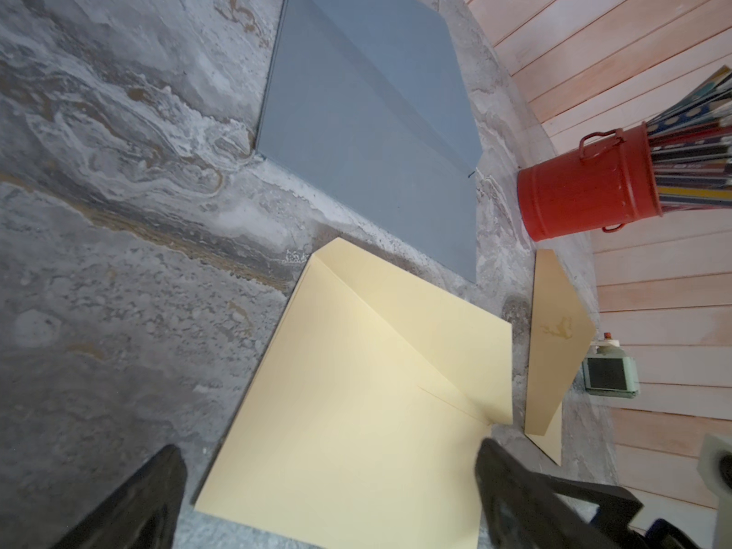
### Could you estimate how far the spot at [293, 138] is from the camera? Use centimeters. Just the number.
15.5

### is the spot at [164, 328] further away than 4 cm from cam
Yep

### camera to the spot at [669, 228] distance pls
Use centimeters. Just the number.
68.8

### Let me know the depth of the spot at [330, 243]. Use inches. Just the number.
6.5

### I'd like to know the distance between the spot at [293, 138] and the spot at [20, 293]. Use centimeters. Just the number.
12.1

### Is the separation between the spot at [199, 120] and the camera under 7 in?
Yep

